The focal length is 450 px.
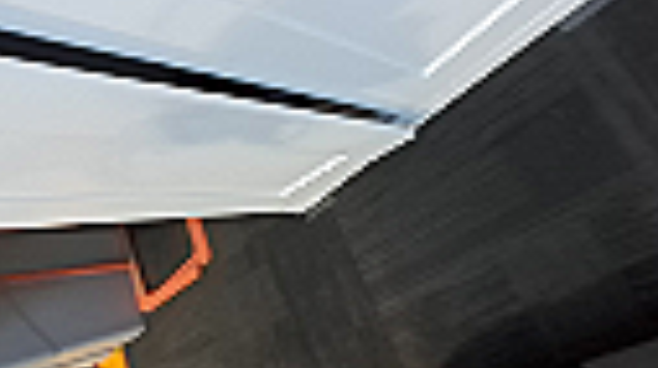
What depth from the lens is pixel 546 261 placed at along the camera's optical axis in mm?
827

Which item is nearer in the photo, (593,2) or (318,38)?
(318,38)

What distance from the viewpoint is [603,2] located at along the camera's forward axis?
0.781 m

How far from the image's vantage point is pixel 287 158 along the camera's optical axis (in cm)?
78.6

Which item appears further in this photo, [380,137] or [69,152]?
[380,137]

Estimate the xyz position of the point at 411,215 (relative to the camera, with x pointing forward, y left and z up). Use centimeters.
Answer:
(100.3, -18.3, -6.9)

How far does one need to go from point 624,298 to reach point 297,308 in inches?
29.62

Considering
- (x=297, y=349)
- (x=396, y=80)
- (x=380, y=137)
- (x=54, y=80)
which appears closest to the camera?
(x=54, y=80)

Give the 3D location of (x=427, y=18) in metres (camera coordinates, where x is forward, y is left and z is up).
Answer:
(0.608, -0.130, 0.219)

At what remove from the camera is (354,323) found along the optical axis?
1.092m

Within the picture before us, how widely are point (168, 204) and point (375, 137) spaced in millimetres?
402

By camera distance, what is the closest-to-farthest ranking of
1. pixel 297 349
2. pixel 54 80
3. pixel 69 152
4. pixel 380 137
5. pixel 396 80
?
pixel 54 80
pixel 69 152
pixel 396 80
pixel 380 137
pixel 297 349

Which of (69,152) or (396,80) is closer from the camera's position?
(69,152)

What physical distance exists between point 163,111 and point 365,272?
2.274 ft

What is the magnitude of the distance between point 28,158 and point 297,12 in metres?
0.332

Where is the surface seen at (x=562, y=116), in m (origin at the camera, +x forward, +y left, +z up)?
(0.817, -0.415, 0.119)

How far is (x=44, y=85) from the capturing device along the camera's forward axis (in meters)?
0.404

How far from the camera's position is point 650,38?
74.0 centimetres

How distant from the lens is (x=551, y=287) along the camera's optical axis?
0.820 meters

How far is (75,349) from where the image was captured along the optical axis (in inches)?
57.49

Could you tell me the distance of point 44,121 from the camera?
17.61 inches

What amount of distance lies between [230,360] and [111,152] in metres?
1.038

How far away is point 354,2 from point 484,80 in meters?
0.483
